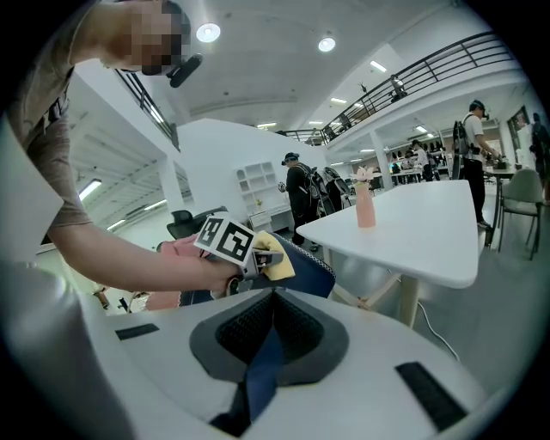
foreground pick, the point at (243, 155) vs the point at (326, 295): point at (326, 295)
estimated depth of the point at (248, 158) (meters): 2.96
which nearer the point at (264, 211) or the point at (278, 223): point at (264, 211)
the point at (273, 176) camera distance (meters): 3.14
est. distance the point at (264, 211) to the point at (278, 223) (meters): 0.90
dist the point at (243, 155) to the point at (237, 197) (meters): 1.07
